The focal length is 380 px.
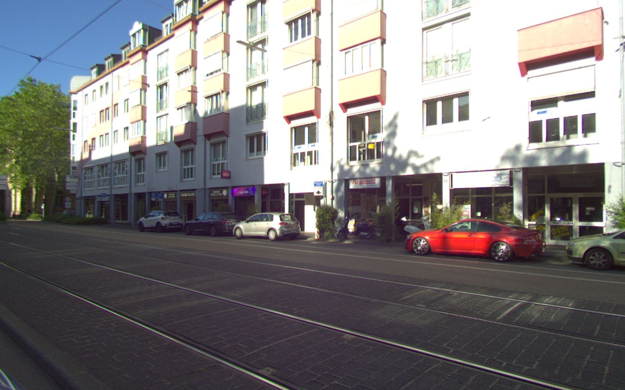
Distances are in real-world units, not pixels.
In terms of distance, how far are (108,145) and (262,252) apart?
30.5 metres

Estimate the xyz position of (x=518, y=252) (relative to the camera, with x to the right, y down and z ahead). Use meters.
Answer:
(6.47, 1.75, 11.95)

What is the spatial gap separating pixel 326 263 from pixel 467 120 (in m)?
10.6

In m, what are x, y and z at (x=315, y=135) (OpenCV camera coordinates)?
(0.17, -3.20, 21.12)

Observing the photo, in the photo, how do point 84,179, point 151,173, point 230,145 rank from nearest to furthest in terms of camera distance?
point 230,145 < point 151,173 < point 84,179

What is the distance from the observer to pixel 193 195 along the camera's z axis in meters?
29.6

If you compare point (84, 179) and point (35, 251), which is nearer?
point (35, 251)

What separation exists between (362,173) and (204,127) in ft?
45.7

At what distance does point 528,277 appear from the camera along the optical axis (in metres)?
11.3

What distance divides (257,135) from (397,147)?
10.4m

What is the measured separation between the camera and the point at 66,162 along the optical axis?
54.7 m

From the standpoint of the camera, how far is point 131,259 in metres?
14.8

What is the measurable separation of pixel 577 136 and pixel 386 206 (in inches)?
378

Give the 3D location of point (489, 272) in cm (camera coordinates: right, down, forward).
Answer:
(567, 243, 1222)

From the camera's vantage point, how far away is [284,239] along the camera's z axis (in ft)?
64.5

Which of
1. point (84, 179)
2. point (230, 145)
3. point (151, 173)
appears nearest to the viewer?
point (230, 145)

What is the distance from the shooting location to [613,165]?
12.5m

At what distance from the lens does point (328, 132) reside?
67.7ft

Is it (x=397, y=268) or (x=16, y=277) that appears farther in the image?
(x=397, y=268)

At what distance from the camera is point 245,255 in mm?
17824

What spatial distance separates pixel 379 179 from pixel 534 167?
6644 millimetres

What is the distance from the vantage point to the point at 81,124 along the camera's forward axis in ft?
154
